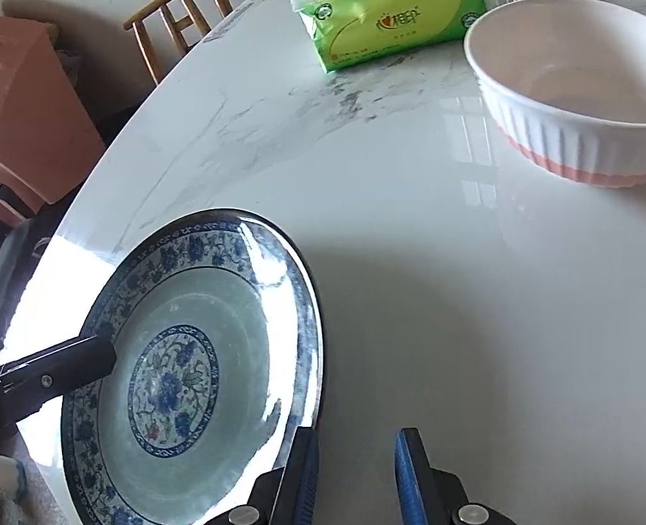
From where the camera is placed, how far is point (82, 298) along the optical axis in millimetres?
310

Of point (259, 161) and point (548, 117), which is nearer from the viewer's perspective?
point (548, 117)

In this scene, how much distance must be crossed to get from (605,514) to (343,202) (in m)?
0.19

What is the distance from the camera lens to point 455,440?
0.13 m

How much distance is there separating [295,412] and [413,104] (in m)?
0.20

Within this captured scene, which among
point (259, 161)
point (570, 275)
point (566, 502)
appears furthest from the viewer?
point (259, 161)

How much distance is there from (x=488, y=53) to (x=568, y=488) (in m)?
0.19

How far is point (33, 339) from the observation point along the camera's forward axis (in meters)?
0.34

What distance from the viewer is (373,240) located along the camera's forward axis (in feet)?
0.64

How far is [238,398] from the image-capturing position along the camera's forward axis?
17.2cm

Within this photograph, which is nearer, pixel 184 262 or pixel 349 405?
pixel 349 405

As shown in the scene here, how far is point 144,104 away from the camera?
485mm

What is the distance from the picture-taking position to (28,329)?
0.35 meters

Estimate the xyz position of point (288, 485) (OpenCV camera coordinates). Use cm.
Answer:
(-0.9, 5.3, 8.4)

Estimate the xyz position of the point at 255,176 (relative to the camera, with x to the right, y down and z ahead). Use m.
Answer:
(-0.046, -0.060, 0.266)

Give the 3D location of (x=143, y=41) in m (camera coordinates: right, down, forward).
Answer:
(-0.609, -0.781, 1.106)

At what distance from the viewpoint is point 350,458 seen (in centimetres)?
14.7

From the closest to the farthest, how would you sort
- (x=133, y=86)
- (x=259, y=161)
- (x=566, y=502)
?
(x=566, y=502), (x=259, y=161), (x=133, y=86)

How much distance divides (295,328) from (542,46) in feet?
0.64

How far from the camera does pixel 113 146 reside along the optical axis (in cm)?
45.7

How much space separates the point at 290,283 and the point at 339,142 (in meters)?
0.12

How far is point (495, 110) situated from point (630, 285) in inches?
3.69

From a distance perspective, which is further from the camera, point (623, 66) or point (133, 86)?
point (133, 86)
